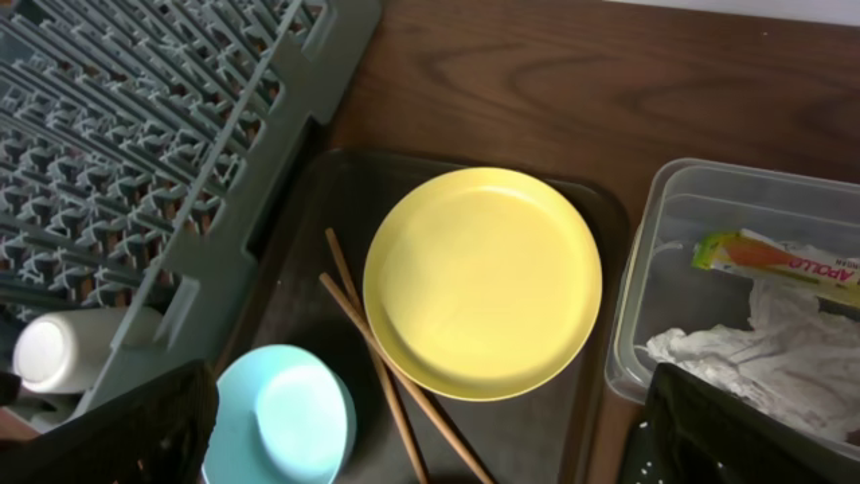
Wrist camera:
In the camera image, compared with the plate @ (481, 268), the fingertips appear lower.
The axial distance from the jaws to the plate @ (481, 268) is 9.7 inches.
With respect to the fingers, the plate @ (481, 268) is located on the right.
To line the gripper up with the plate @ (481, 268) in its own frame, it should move 1.7 inches to the right and 3.9 inches down.
